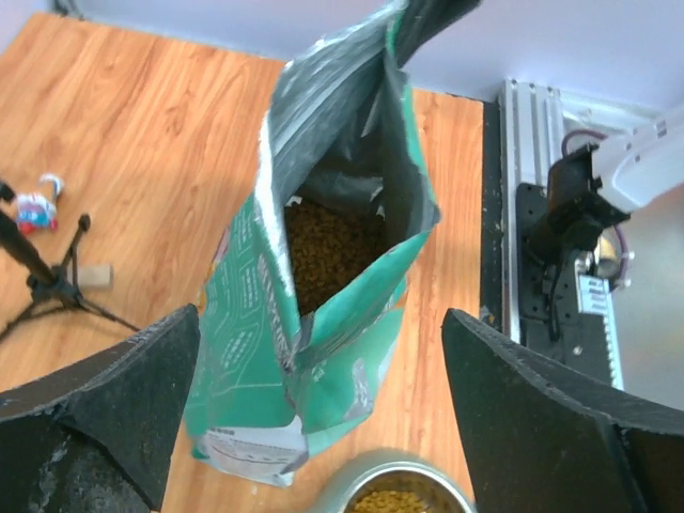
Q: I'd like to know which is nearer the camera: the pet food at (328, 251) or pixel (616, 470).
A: Pixel (616, 470)
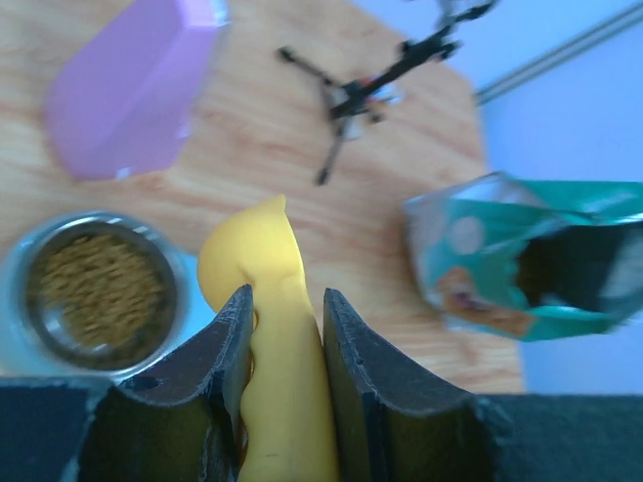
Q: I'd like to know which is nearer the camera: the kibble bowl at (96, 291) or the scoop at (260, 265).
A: The scoop
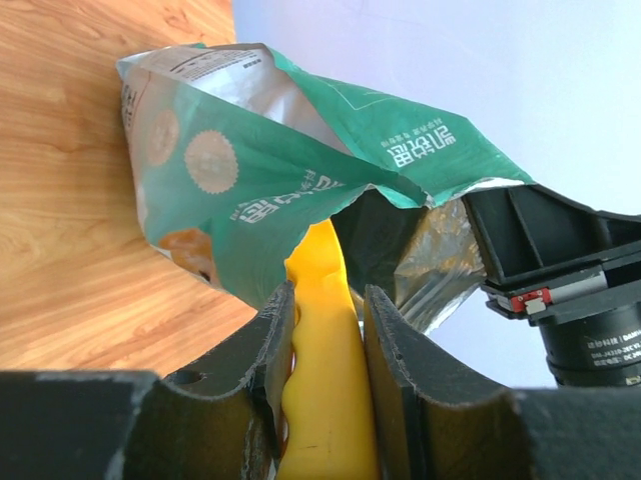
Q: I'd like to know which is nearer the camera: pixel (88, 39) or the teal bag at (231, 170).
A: The teal bag at (231, 170)
